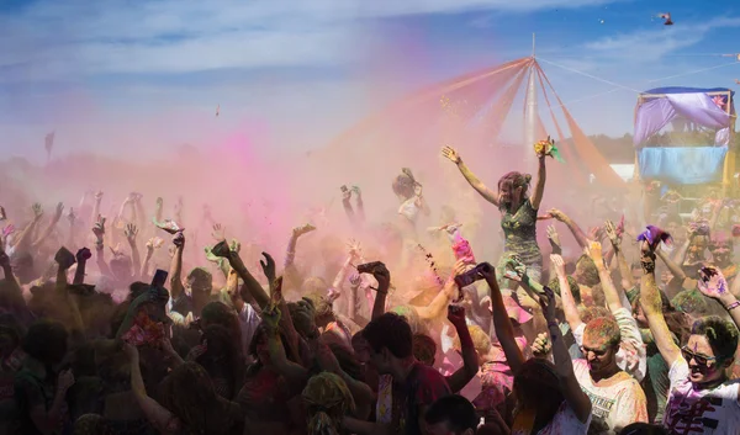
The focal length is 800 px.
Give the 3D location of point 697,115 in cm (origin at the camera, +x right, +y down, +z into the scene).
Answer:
(760, -237, 1866)

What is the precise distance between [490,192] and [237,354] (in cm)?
328

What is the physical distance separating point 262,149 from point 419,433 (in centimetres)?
1302

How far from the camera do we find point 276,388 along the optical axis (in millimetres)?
3770

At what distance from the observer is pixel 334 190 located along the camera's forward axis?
15305 millimetres

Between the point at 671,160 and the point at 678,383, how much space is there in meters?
16.4

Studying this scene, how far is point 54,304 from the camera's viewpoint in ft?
18.3

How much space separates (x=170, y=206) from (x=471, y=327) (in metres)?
11.8

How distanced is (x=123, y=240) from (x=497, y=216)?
6263mm

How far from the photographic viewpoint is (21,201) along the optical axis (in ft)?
48.1

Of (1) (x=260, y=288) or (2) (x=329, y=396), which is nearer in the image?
(2) (x=329, y=396)

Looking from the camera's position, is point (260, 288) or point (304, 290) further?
point (304, 290)

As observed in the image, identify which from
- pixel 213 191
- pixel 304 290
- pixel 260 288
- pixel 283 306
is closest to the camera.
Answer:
pixel 283 306

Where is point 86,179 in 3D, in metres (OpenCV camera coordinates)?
(-5.60, -0.76, 15.92)

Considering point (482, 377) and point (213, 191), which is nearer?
point (482, 377)

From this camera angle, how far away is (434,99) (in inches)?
589

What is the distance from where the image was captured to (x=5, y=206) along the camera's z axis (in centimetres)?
1427

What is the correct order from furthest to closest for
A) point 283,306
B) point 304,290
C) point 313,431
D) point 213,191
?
point 213,191, point 304,290, point 283,306, point 313,431

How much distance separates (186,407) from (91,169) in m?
13.6

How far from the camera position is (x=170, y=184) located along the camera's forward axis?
52.1 ft

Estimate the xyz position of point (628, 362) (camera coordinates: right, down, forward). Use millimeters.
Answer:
(1317, 742, 4098)

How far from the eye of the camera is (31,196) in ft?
49.9

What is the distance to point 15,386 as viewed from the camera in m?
3.98
